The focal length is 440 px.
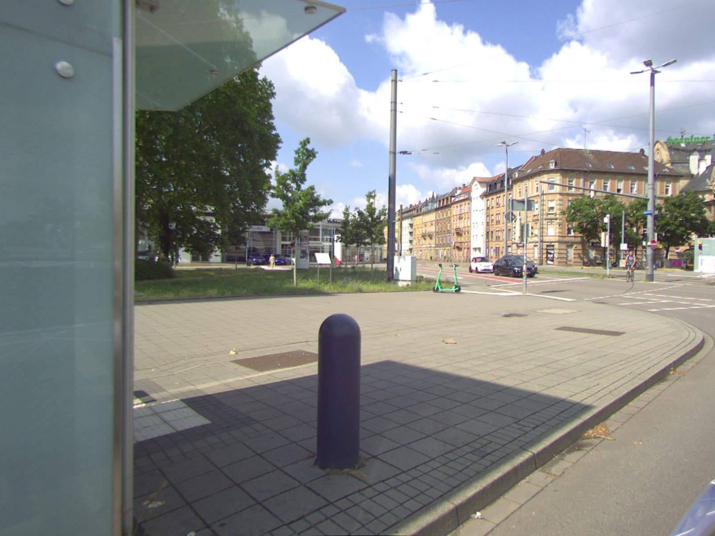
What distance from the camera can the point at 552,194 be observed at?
235 feet

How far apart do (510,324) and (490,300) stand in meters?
5.68

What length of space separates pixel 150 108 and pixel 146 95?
0.22 ft

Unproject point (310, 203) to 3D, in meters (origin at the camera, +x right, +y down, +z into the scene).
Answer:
(-1.85, -2.45, 17.44)

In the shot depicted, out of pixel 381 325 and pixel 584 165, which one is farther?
pixel 584 165

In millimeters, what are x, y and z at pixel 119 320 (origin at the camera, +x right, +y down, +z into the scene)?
(-4873, 1019, 9211)

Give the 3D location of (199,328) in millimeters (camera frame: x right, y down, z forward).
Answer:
(-3005, 1112, 8539)

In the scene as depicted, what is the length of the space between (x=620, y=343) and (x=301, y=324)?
602 cm

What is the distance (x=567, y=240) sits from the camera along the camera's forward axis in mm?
71332

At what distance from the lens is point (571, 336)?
832 cm

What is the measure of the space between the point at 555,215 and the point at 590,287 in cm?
5300

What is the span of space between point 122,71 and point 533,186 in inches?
3219

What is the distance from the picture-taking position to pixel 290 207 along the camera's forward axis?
18001mm

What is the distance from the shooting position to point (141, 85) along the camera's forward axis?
74.9 inches

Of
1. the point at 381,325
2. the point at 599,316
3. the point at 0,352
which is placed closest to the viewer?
the point at 0,352

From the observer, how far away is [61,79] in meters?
1.62

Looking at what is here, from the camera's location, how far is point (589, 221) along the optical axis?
6398cm

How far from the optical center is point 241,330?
8.61 m

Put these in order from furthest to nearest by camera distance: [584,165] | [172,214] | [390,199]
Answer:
1. [584,165]
2. [172,214]
3. [390,199]

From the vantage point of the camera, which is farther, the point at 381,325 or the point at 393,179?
the point at 393,179

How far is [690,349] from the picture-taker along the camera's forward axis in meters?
6.93

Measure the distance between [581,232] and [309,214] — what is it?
217ft

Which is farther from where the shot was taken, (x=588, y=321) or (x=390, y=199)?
(x=390, y=199)
